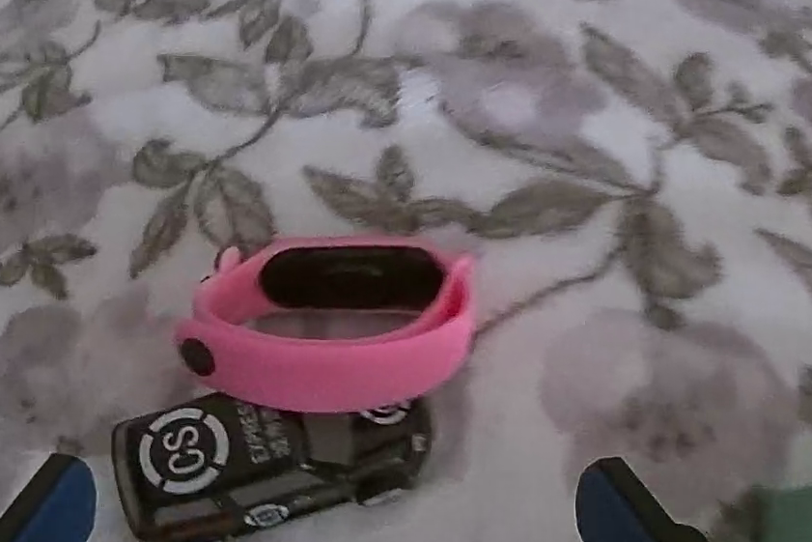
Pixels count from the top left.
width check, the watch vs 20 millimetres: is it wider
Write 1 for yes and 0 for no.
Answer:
1
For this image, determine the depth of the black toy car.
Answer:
About 111 millimetres.
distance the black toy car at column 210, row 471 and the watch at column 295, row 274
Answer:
About 51 millimetres.
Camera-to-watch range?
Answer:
About 139 millimetres.
